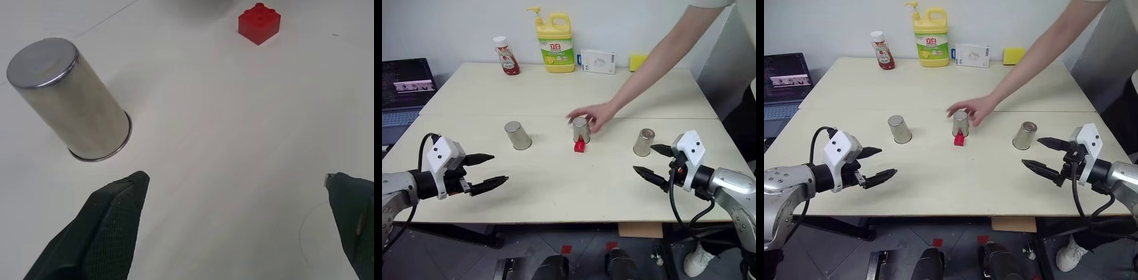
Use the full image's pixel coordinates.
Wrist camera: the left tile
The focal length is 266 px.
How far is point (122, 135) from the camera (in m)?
0.229
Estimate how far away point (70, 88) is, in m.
0.171
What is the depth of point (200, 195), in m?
0.204
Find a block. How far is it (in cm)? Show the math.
Location: (259, 25)
Opposite edges: (243, 13), (276, 33)
Apparent size = sqrt((276 - 243)**2 + (33 - 13)**2) = 39 px
Real size ~ 4.0 cm
Depth = focal length * real size / apparent size = 266 * 4.0 / 39 = 27.3 cm
